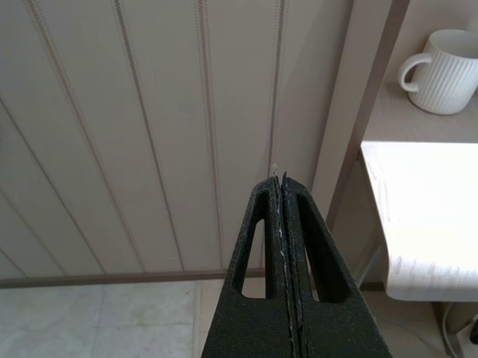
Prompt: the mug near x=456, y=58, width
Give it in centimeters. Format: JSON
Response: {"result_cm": 10}

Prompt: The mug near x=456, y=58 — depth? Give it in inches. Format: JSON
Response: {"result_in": 19}

